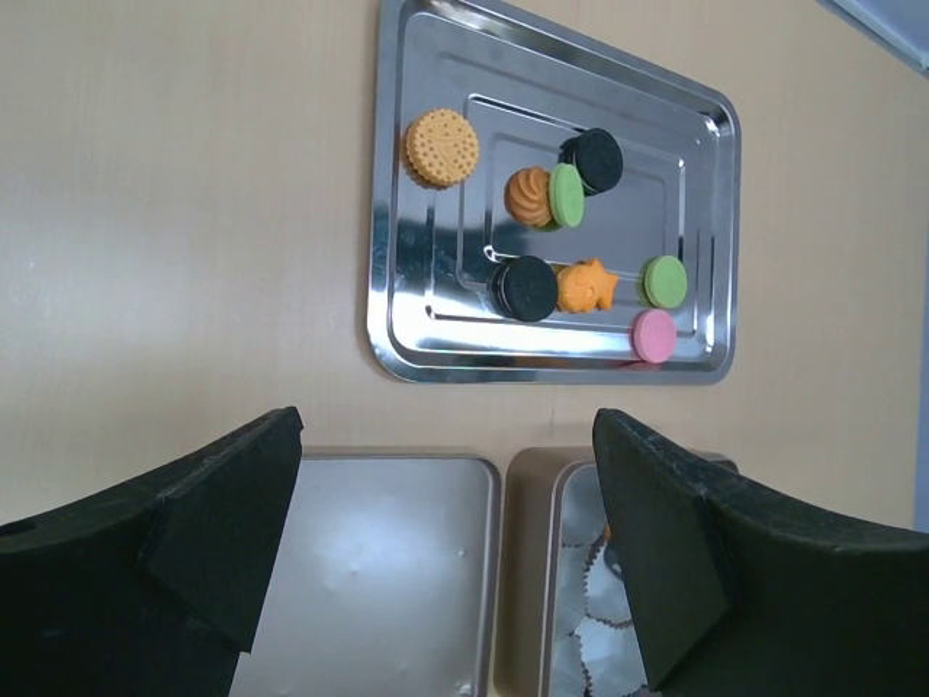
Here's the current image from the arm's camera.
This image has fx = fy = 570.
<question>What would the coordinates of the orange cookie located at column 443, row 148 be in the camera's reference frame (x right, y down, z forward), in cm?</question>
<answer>[-1.6, -13.1, 35.8]</answer>
